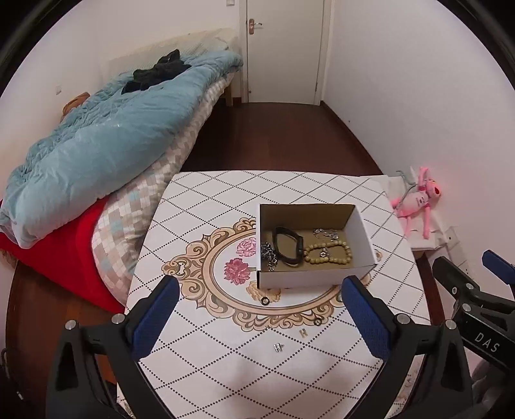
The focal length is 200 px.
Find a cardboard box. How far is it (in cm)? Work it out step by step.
Location: (301, 219)
Endpoints: (316, 203), (316, 286)
Size in pixels = 286 - 203 = 83 px
True size ≈ 13.4 cm
Distance = focal length · true size / size in pixels = 200 · 13.4 / 83 = 32.3 cm
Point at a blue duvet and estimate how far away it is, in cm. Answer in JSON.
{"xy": [109, 139], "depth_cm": 34.2}
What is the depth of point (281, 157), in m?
1.280
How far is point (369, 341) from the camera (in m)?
0.068
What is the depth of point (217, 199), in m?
0.418
